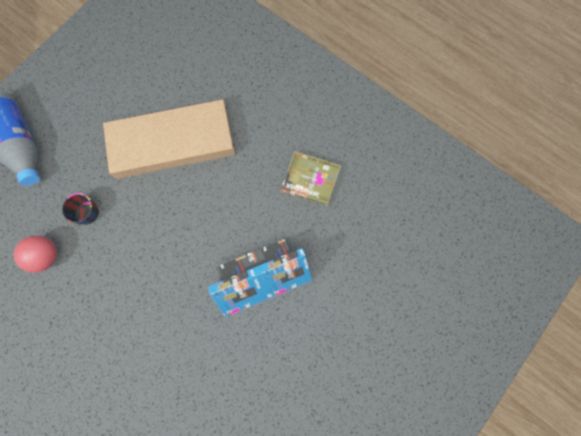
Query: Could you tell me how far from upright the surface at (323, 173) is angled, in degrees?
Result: 90
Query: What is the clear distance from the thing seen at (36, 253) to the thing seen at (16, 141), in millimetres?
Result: 94
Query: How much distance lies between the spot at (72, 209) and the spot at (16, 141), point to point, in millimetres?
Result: 141
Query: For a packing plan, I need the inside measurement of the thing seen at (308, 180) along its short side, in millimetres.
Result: 68
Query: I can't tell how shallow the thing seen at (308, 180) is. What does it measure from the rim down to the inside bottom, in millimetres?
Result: 11
